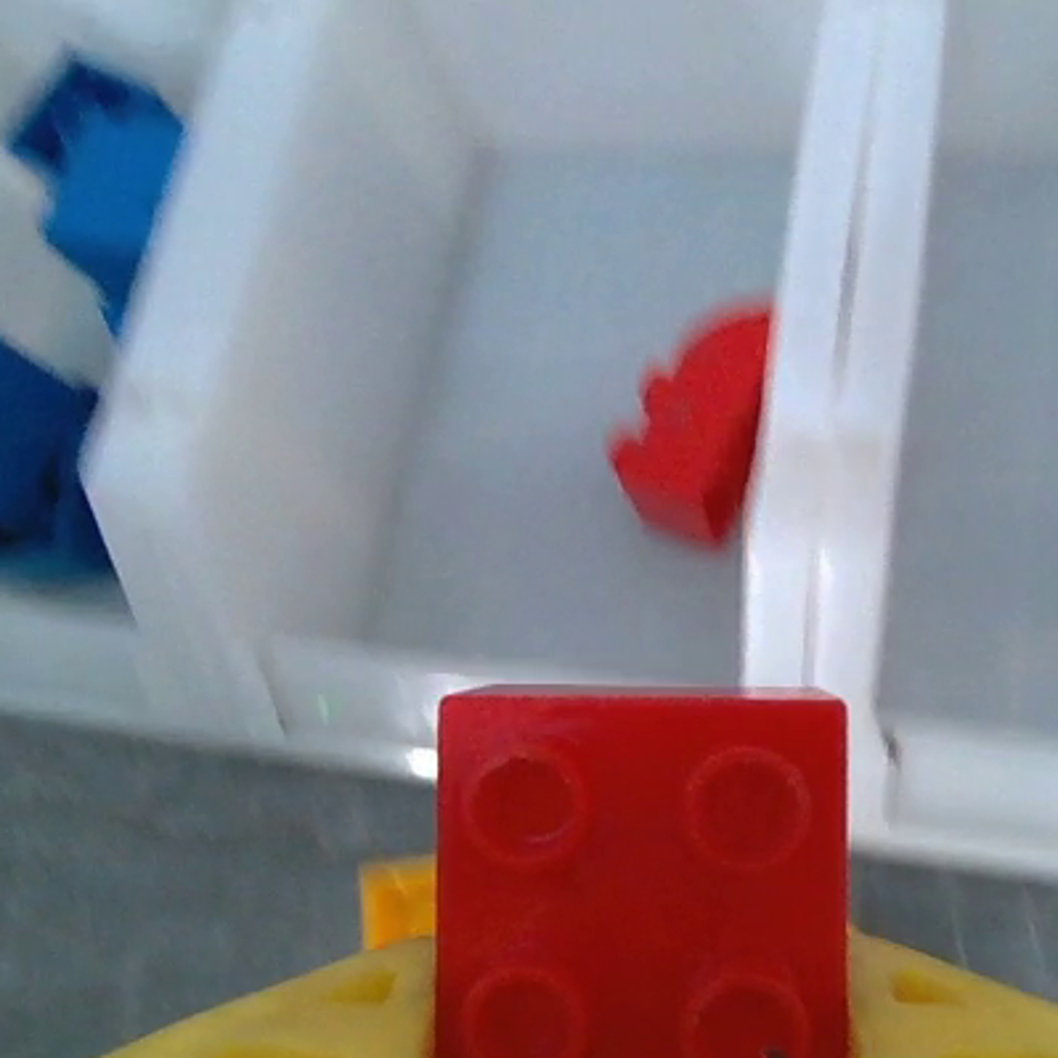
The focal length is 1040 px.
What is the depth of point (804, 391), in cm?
16.2
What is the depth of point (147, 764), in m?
0.256
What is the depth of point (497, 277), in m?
0.270
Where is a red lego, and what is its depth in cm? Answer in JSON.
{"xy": [643, 1054], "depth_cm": 7.5}
